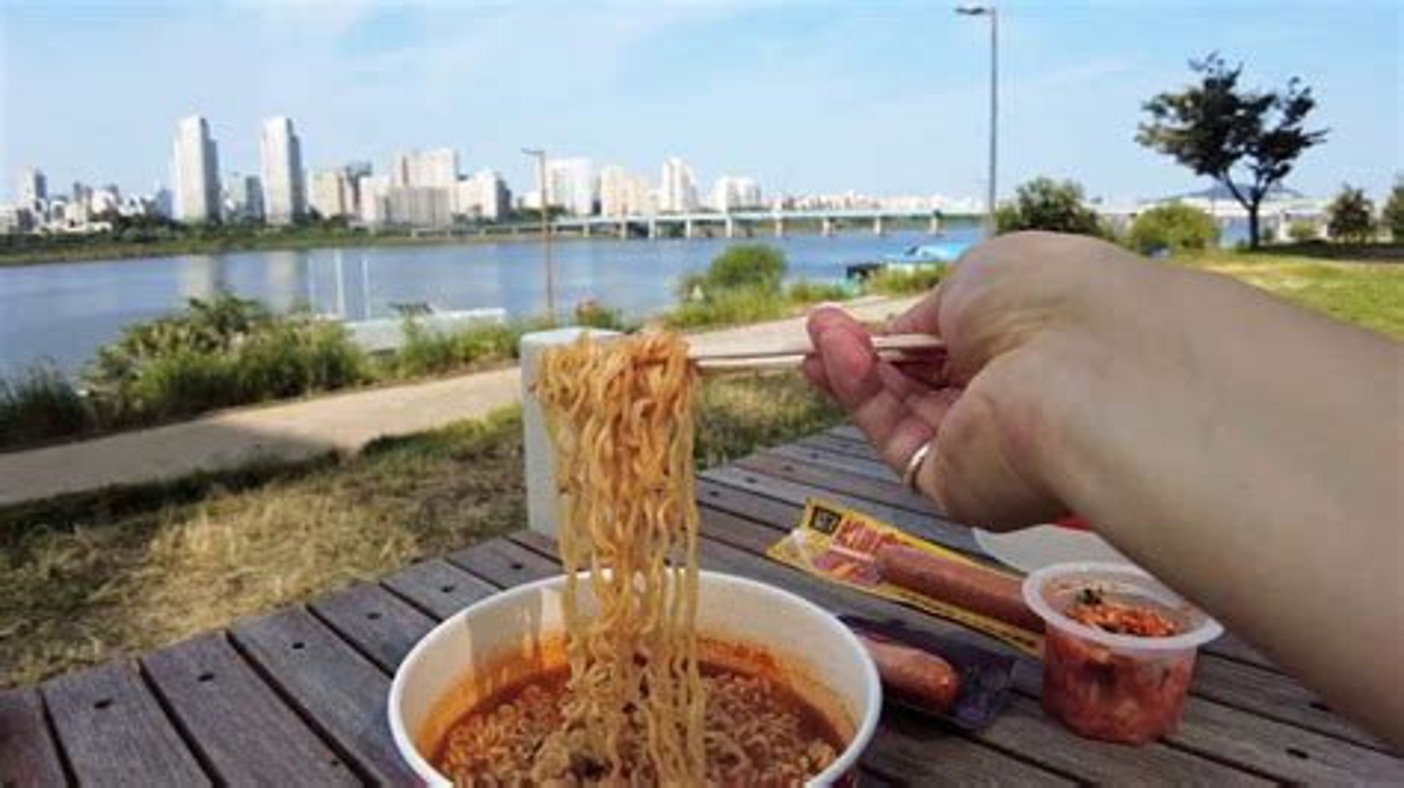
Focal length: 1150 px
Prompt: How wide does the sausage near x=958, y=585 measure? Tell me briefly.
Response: Around 2.2 cm, I'd say.

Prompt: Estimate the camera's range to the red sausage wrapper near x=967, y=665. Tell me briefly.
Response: 54.1 cm, roughly.

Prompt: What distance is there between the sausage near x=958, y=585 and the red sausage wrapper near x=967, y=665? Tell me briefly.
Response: Around 7.5 cm.

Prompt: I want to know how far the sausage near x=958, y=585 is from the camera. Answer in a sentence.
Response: I'd say 61.0 cm.

